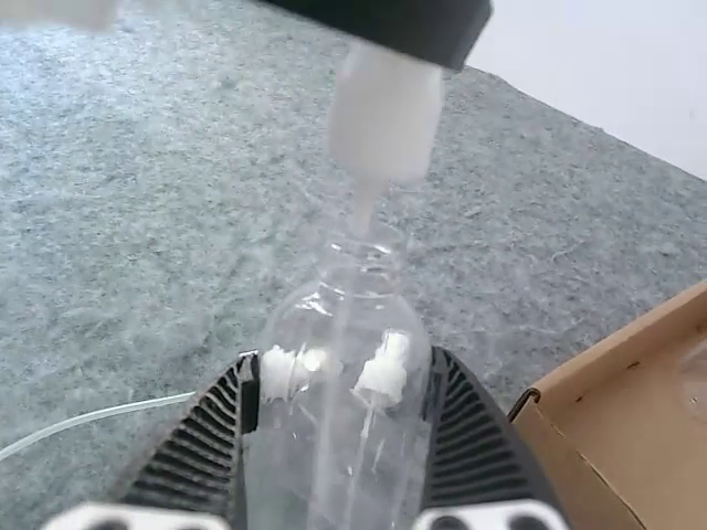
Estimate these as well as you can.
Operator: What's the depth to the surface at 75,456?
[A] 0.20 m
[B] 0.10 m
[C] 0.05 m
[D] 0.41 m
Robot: A
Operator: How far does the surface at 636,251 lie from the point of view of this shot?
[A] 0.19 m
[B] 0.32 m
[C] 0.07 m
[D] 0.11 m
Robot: B
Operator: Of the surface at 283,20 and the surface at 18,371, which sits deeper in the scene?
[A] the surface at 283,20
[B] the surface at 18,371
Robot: A
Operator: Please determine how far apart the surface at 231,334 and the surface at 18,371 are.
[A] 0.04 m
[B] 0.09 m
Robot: B
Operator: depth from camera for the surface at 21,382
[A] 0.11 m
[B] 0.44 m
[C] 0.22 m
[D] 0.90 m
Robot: C
